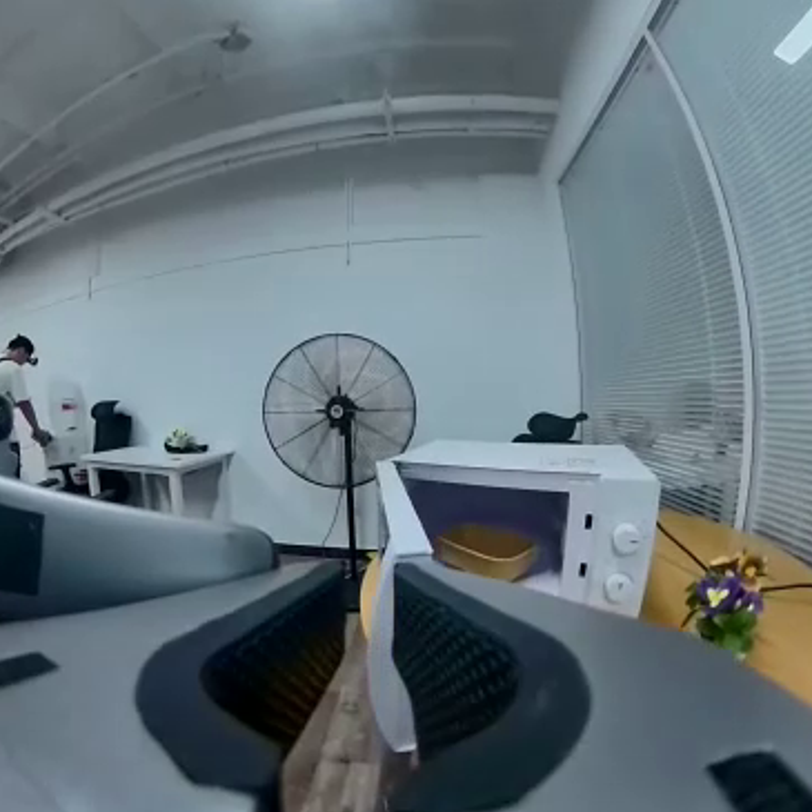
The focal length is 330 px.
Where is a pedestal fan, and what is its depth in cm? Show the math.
Location: (339, 403)
Edge pixels: (305, 478), (414, 418)
Span in the image = √((414 - 305)² + (478 - 418)²) = 124 px
True span ≈ 65.3 cm
Distance = focal length × true span / span in the image = 330 × 65.3 / 124 = 173.8 cm
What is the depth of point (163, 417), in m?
2.288
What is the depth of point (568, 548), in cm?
43.6
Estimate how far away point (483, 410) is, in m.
1.918
